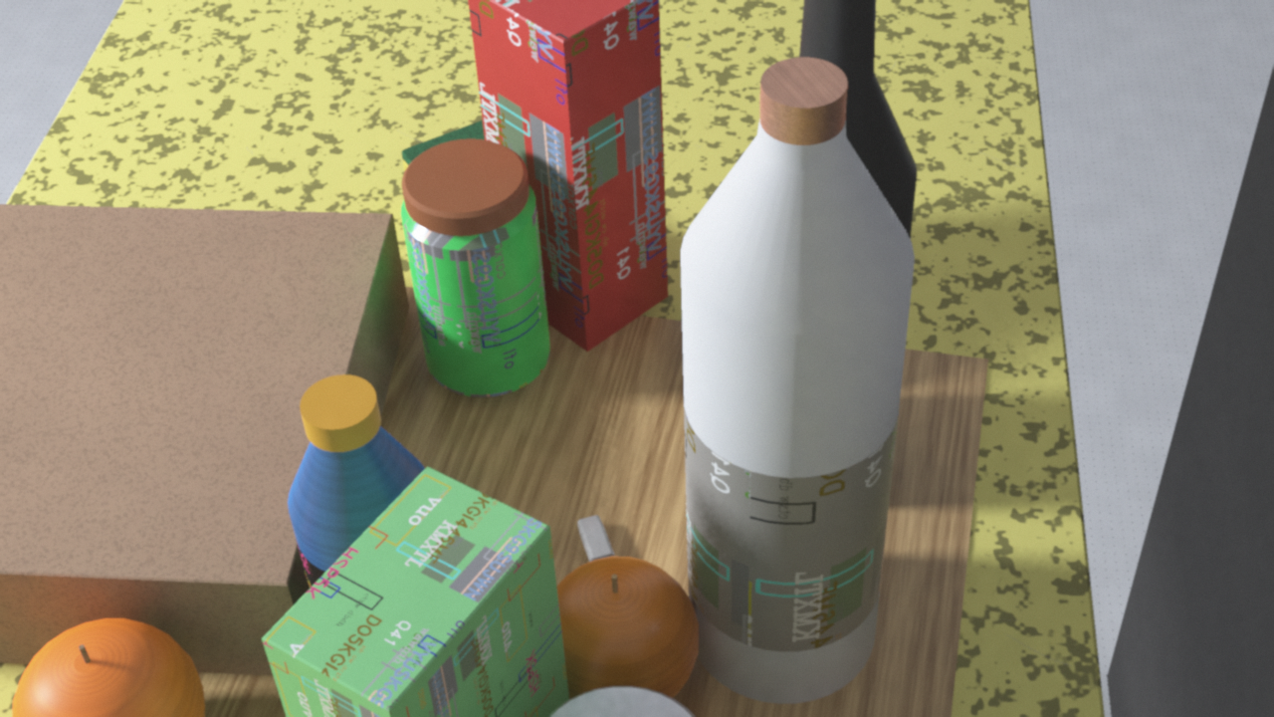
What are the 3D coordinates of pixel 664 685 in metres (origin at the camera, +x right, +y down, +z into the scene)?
(0.012, 0.142, 0.738)

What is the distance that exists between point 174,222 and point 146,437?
161mm

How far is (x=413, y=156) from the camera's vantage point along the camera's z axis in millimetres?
1015

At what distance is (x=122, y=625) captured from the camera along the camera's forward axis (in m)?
0.734

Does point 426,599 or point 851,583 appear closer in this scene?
point 426,599

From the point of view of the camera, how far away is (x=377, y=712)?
1.941ft

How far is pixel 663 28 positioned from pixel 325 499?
22.96 inches

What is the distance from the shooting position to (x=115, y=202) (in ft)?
3.454

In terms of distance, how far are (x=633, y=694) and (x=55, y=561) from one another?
277mm

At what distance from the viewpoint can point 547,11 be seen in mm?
817

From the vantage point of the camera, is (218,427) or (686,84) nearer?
(218,427)

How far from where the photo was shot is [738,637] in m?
0.749

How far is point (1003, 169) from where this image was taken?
3.429 ft

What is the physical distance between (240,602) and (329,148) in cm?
40.9

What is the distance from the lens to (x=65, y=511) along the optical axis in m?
0.778

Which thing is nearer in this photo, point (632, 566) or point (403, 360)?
point (632, 566)

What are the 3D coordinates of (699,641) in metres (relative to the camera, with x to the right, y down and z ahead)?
(0.029, 0.130, 0.782)
